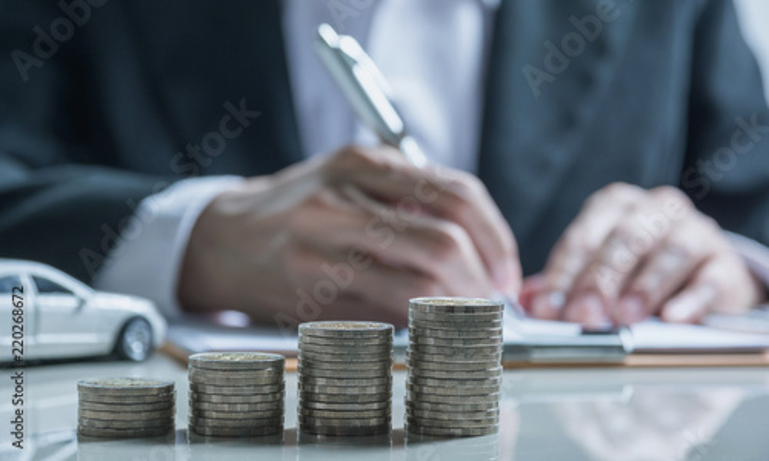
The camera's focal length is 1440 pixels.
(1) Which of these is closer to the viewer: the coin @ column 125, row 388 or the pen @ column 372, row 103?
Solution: That would be the coin.
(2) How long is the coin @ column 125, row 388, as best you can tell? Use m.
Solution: Roughly 0.025m at its longest.
